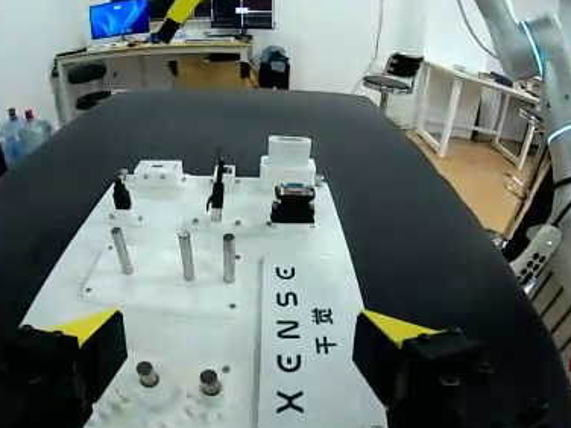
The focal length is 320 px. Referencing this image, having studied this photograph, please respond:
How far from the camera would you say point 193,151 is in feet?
1.441

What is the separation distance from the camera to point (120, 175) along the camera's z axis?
0.368 meters

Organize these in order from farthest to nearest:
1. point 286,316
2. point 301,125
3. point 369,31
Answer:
point 369,31 → point 301,125 → point 286,316

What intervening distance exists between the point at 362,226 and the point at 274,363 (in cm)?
17.6

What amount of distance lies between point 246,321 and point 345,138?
1.297 ft

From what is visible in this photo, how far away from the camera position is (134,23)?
7.563ft

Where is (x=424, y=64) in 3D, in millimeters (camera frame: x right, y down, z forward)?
(1328, -1335, 2526)

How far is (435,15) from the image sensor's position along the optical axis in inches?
90.26

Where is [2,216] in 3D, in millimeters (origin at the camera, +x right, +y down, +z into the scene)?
(-332, 8, 269)

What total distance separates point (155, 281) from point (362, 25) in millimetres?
3137

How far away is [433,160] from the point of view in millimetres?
2525

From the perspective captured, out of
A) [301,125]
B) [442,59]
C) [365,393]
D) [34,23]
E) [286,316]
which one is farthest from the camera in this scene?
[442,59]

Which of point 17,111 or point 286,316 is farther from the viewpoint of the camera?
point 17,111

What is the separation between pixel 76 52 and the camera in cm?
203.4

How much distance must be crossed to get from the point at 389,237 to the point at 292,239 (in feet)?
0.325

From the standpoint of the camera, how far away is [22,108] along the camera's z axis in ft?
5.406

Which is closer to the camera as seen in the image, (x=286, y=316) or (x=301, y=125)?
(x=286, y=316)

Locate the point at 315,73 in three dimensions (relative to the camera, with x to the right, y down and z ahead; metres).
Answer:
(0.317, -1.341, 2.873)

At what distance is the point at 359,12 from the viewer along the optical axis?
2.550 m

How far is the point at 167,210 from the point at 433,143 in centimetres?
287.2

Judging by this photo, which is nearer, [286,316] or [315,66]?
[286,316]

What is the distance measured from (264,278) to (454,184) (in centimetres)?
236.2

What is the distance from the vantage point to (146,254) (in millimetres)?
244
